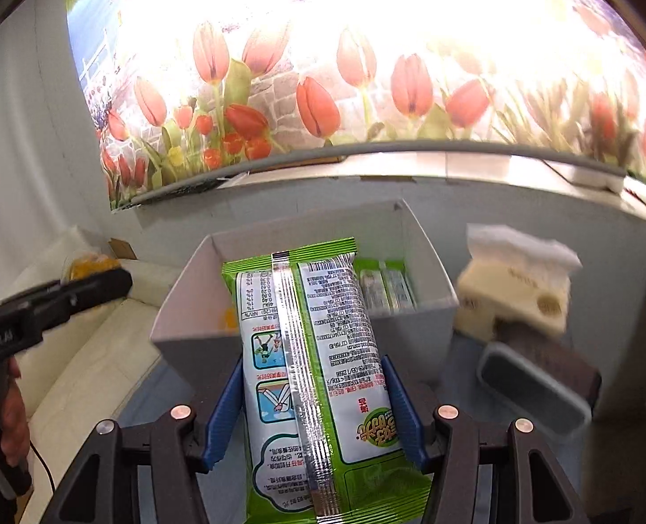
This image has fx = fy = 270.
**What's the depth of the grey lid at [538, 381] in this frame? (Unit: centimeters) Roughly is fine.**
16 centimeters.

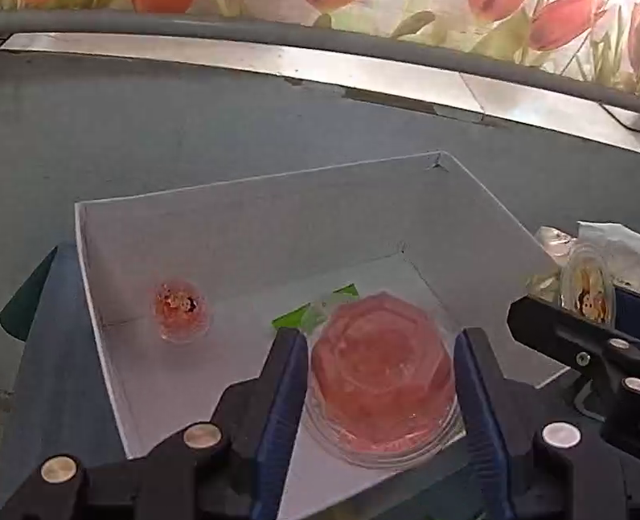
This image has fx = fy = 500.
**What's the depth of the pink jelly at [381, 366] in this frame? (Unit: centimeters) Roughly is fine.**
12 centimeters.

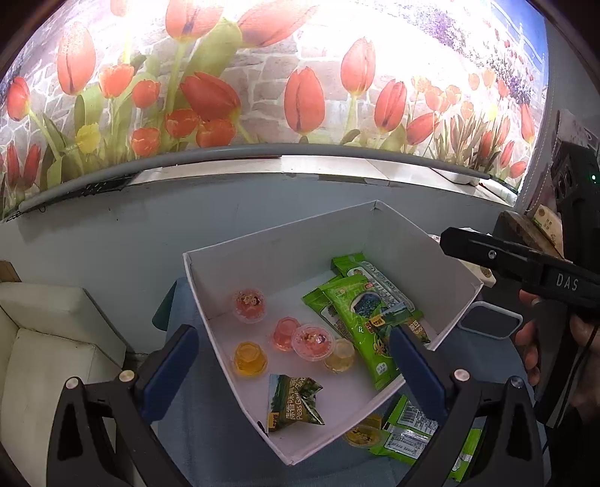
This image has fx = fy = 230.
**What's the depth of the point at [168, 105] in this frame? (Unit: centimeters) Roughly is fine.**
22 centimeters.

